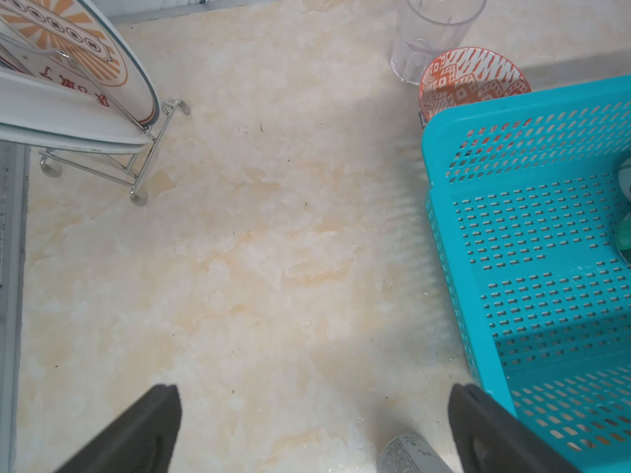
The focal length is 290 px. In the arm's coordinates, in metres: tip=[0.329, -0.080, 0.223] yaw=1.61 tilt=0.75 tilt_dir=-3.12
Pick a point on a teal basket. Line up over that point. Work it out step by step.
Teal basket: pixel (588, 339)
Spot straight below the gripper: (302, 338)
Error right in the picture ~ 0.285 m
Error up in the picture ~ -0.002 m
Picture right, in the arm's axes = (cos(yaw), sin(yaw)) = (cos(1.61), sin(1.61)) = (-0.039, 0.999)
Picture up, in the arm's axes = (-sin(yaw), cos(yaw)) = (-0.999, -0.039)
Move = error right * picture right + error up * picture up = 0.285 * (-0.039, 0.999) + (-0.002) * (-0.999, -0.039) = (-0.009, 0.285) m
New position = tip + move = (0.329, -0.080) + (-0.009, 0.285) = (0.320, 0.205) m
Length of the move = sqrt((-0.009)**2 + 0.285**2) = 0.285 m
Lined up to begin with (within 0.02 m)? 0.285 >= 0.02, so no
